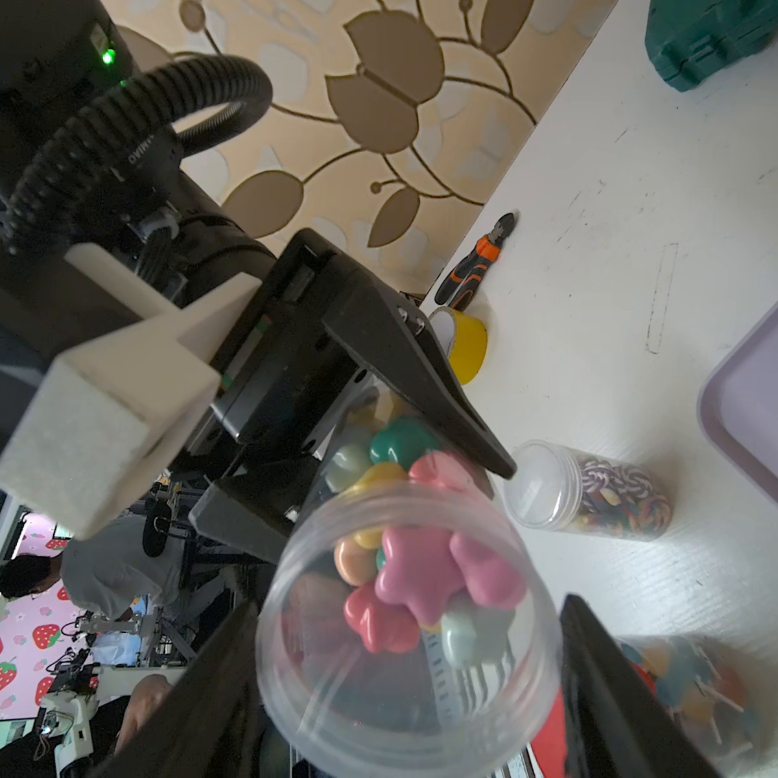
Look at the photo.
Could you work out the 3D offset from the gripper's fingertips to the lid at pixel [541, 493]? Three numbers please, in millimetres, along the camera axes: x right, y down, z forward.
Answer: (93, 16, 181)
